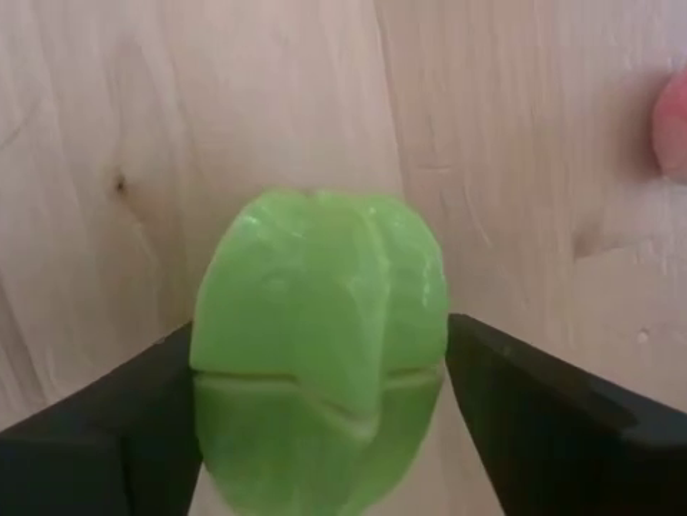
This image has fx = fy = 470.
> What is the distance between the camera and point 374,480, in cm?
9.2 cm
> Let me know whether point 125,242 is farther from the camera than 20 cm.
no
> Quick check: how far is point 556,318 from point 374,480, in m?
0.076 m
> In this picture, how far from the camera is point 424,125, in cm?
11.5 cm
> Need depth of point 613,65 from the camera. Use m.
0.127 m
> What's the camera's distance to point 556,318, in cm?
13.8 cm
